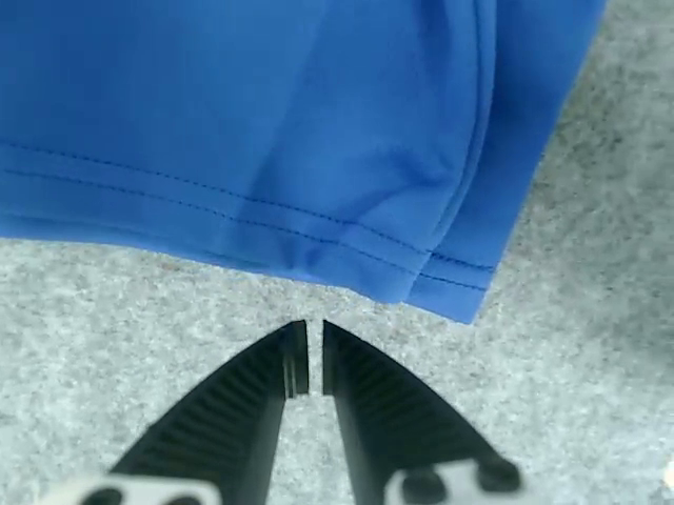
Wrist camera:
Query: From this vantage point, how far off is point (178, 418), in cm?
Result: 9.3 centimeters or so.
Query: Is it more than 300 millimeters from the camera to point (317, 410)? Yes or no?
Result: No
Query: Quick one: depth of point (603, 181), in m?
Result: The camera is 0.154 meters from point (603, 181).
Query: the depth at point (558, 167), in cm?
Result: Depth: 15.0 centimeters.
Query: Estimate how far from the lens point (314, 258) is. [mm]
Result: 140 millimeters or so.
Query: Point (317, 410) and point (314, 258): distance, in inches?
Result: About 2.8 inches, straight-line.
